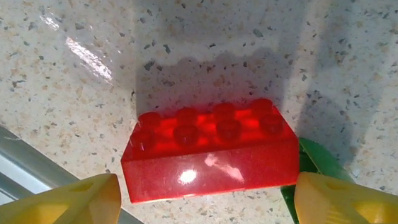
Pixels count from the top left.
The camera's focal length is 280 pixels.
Can u tell how long the red lego seen at <213, 156> is
Tell me briefly. -> The length of the red lego seen at <213, 156> is about 64 millimetres.
What's the distance from my viewpoint to the red lego seen at <213, 156>? Tell me briefly. -> From the viewpoint of this photo, the red lego seen at <213, 156> is 98 millimetres away.
